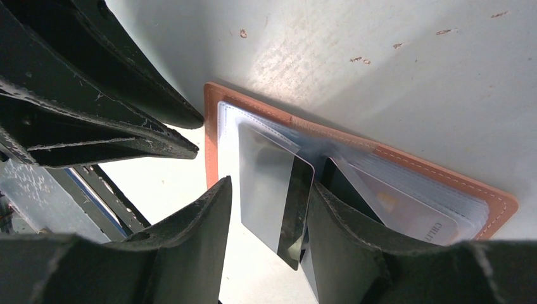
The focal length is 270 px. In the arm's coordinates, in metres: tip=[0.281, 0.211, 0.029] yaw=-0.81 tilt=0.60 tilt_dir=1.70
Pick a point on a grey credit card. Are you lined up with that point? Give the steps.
Grey credit card: pixel (263, 168)
Where the gripper would land if lowered vertically: (274, 175)
Gap right in the image ≈ -0.009 m
Gap up in the image ≈ 0.000 m
Image right, in the arm's axes = (cos(yaw), sin(yaw)) = (cos(-0.81), sin(-0.81)) = (0.689, -0.724)
Image up, in the arm's axes = (-sin(yaw), cos(yaw)) = (0.724, 0.689)
Move = gap right × image right + gap up × image up = -0.009 × (0.689, -0.724) + 0.000 × (0.724, 0.689) = (-0.006, 0.007) m
Target = tip + move = (0.281, 0.211) + (-0.006, 0.007) = (0.275, 0.218) m
Length of the move = √((-0.006)² + 0.007²) = 0.009 m
Lined up (within 0.02 m)? 0.009 < 0.02, so yes
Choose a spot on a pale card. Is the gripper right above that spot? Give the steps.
Pale card: pixel (405, 212)
Where the gripper would land if lowered vertically: (274, 175)
Gap right in the image ≈ 0.069 m
Gap up in the image ≈ -0.005 m
Image right, in the arm's axes = (cos(yaw), sin(yaw)) = (cos(-0.81), sin(-0.81)) = (0.689, -0.724)
Image up, in the arm's axes = (-sin(yaw), cos(yaw)) = (0.724, 0.689)
Move = gap right × image right + gap up × image up = 0.069 × (0.689, -0.724) + (-0.005) × (0.724, 0.689) = (0.044, -0.053) m
Target = tip + move = (0.281, 0.211) + (0.044, -0.053) = (0.325, 0.158) m
Length of the move = √(0.044² + (-0.053)²) = 0.069 m
Lined up (within 0.02 m)? 0.069 ≥ 0.02, so no
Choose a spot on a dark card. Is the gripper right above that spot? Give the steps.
Dark card: pixel (342, 190)
Where the gripper would land if lowered vertically: (274, 175)
Gap right in the image ≈ 0.038 m
Gap up in the image ≈ 0.005 m (as if seen from straight overhead; perspective puts the point's pixel below the landing spot)
Image right, in the arm's axes = (cos(yaw), sin(yaw)) = (cos(-0.81), sin(-0.81)) = (0.689, -0.724)
Image up, in the arm's axes = (-sin(yaw), cos(yaw)) = (0.724, 0.689)
Move = gap right × image right + gap up × image up = 0.038 × (0.689, -0.724) + 0.005 × (0.724, 0.689) = (0.030, -0.024) m
Target = tip + move = (0.281, 0.211) + (0.030, -0.024) = (0.311, 0.187) m
Length of the move = √(0.030² + (-0.024)²) = 0.038 m
Lined up (within 0.02 m)? 0.038 ≥ 0.02, so no
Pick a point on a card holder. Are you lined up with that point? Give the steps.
Card holder: pixel (411, 166)
Where the gripper would land if lowered vertically: (274, 175)
Gap right in the image ≈ 0.065 m
Gap up in the image ≈ 0.023 m
Image right, in the arm's axes = (cos(yaw), sin(yaw)) = (cos(-0.81), sin(-0.81)) = (0.689, -0.724)
Image up, in the arm's axes = (-sin(yaw), cos(yaw)) = (0.724, 0.689)
Move = gap right × image right + gap up × image up = 0.065 × (0.689, -0.724) + 0.023 × (0.724, 0.689) = (0.061, -0.031) m
Target = tip + move = (0.281, 0.211) + (0.061, -0.031) = (0.342, 0.180) m
Length of the move = √(0.061² + (-0.031)²) = 0.068 m
Lined up (within 0.02 m)? 0.068 ≥ 0.02, so no
